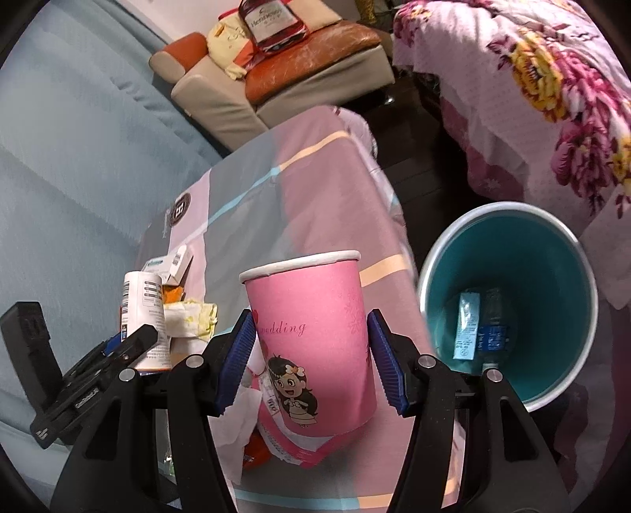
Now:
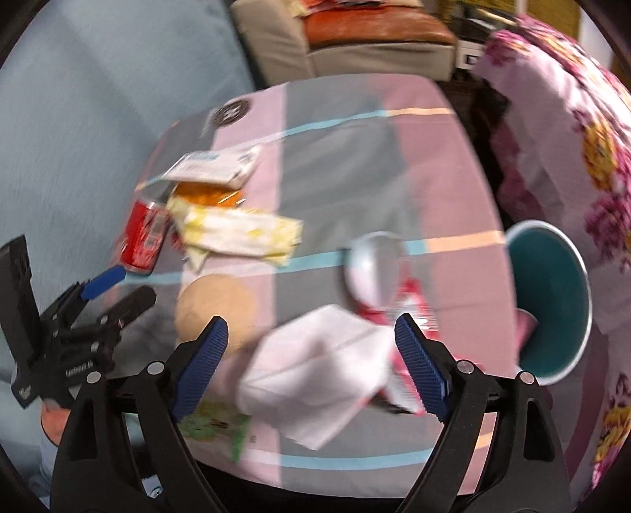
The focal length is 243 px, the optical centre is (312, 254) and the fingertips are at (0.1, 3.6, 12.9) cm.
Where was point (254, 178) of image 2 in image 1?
[190, 270]
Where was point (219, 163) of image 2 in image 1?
[163, 267]
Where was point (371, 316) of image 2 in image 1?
[254, 381]
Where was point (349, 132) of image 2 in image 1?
[249, 204]
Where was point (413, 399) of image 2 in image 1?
[287, 454]
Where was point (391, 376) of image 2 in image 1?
[264, 431]
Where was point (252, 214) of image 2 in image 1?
[187, 304]
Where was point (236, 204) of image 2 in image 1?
[181, 297]
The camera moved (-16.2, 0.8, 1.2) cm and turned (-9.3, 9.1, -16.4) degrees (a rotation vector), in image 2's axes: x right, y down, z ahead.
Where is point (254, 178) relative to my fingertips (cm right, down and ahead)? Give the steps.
Same point in image 1: (190, 270)
Lens distortion: too large to triangulate
Depth by eye ≈ 30.6 cm
Right of the camera ≈ -7.6 cm
Down from the camera ≈ -10.1 cm
Offset = (right, down, depth) − fingertips = (-7.6, -10.1, 30.6) − (0.1, 3.6, 12.9) = (-7.7, -13.7, 17.7) cm
Between the fingers? no
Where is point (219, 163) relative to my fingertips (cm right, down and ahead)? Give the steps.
Same point in image 1: (163, 267)
Lens distortion: too large to triangulate
Depth by eye ≈ 28.2 cm
Right of the camera ≈ -11.9 cm
Down from the camera ≈ -11.8 cm
Offset = (right, down, depth) − fingertips = (-11.9, -11.8, 28.2) − (0.1, 3.6, 12.9) = (-12.0, -15.4, 15.3) cm
Between the fingers? no
